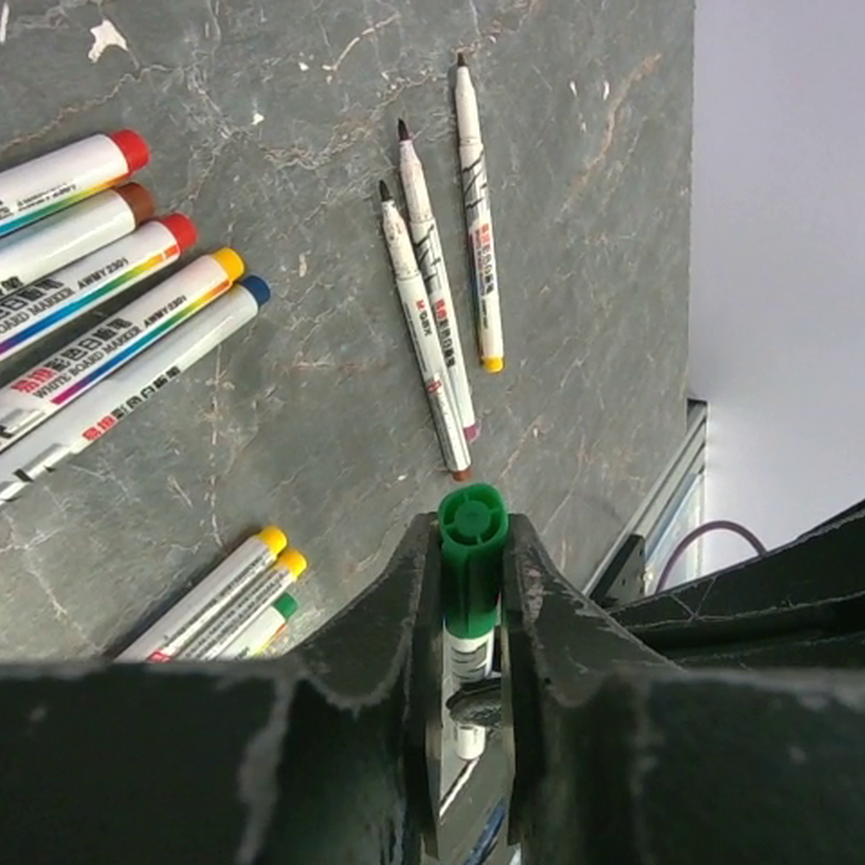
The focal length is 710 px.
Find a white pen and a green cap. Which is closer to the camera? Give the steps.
White pen: at (422, 226), depth ≈ 26.8 cm
Green cap: at (474, 514), depth ≈ 12.0 cm
Depths: 12.0 < 26.8
Closer: green cap
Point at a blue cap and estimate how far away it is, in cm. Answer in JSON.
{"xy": [253, 283], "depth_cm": 20.2}
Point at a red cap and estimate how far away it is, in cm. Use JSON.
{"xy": [130, 143], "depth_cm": 16.3}
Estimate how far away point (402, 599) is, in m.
0.09
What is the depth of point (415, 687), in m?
0.07
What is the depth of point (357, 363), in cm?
25.8
